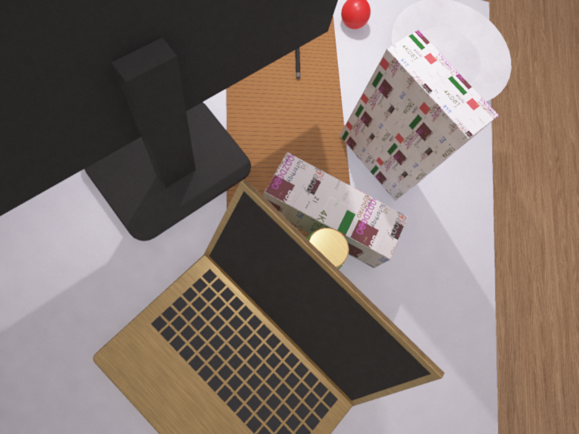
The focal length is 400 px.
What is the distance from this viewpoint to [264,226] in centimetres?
48.2

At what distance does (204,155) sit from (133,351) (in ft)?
1.02

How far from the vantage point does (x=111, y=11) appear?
0.34m

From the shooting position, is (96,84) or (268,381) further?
(268,381)

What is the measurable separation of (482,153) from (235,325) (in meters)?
0.55

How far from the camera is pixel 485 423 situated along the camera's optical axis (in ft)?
2.00

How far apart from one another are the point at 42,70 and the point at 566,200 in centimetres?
171.5

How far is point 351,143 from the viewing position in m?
0.70

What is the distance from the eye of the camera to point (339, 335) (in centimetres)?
50.5

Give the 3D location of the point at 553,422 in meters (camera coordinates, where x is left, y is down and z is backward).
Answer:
(-0.821, 0.639, -1.259)

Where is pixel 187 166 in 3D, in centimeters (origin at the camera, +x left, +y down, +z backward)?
(15.6, -7.6, -61.5)

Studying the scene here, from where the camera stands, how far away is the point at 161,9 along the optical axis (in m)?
0.37

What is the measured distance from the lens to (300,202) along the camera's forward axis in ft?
1.94

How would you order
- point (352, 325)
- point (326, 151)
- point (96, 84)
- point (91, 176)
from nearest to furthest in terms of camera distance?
point (96, 84)
point (352, 325)
point (91, 176)
point (326, 151)

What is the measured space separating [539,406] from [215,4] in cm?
145.8

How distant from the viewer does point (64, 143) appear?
431mm
